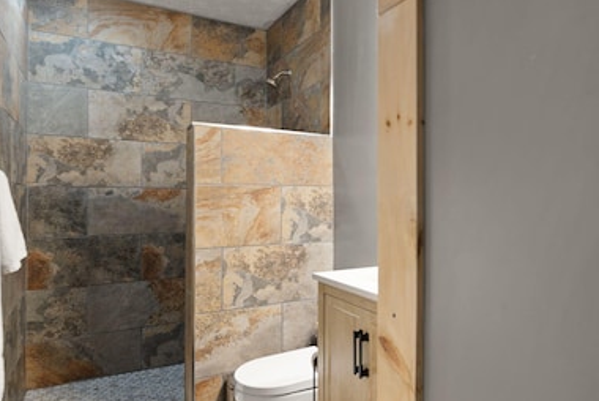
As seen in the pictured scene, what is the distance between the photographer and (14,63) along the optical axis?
2505mm

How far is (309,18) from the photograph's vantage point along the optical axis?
9.29 ft

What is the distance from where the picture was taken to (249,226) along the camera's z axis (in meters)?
2.44

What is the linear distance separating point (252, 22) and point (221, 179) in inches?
60.6

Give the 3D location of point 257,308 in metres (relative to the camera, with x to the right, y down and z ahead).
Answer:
(-0.21, 0.59, 2.46)

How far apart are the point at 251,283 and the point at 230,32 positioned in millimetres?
1960

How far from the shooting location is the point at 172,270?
3.23 metres

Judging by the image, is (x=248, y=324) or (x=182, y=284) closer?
(x=248, y=324)

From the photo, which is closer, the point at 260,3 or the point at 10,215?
the point at 10,215

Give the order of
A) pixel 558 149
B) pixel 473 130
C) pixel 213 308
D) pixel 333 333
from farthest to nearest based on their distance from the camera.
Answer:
pixel 213 308 → pixel 333 333 → pixel 473 130 → pixel 558 149

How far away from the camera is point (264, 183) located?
2477 mm

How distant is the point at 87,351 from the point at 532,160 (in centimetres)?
311

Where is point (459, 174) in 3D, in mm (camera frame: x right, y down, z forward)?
(288, -47, 748)

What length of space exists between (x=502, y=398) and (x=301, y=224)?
1.94 meters

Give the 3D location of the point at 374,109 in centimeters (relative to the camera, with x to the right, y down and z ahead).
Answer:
(39, -46, 220)

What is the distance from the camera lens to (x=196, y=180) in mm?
2347

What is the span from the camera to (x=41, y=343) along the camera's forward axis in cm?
295

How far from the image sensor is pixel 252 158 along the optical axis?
244 centimetres

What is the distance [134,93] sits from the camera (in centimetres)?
318

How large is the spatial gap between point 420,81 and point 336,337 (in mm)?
985

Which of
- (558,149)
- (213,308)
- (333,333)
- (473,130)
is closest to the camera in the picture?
(558,149)

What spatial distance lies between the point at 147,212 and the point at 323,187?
1.32 m

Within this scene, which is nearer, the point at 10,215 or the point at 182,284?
the point at 10,215
